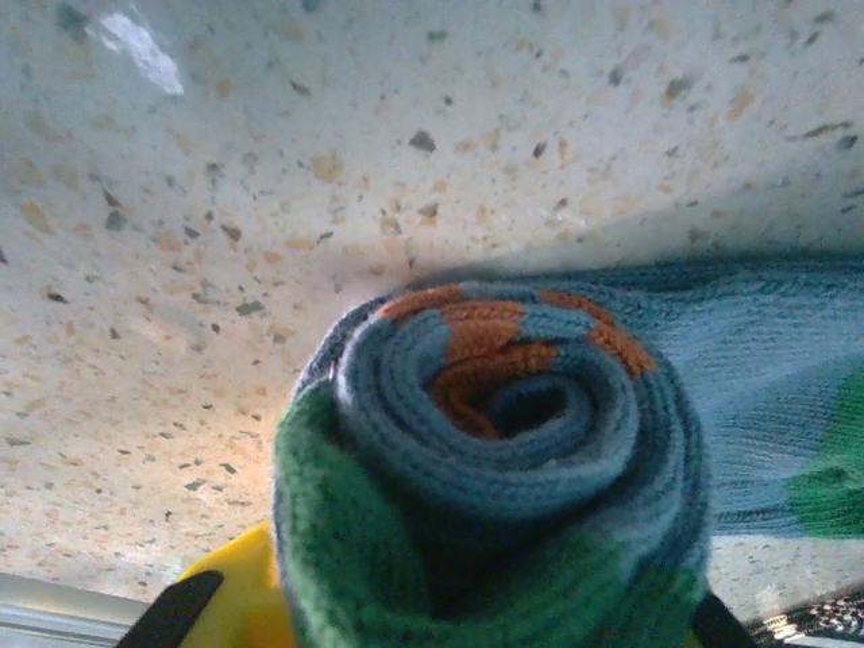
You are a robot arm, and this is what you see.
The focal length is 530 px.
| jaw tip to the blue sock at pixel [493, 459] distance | 37 millimeters |
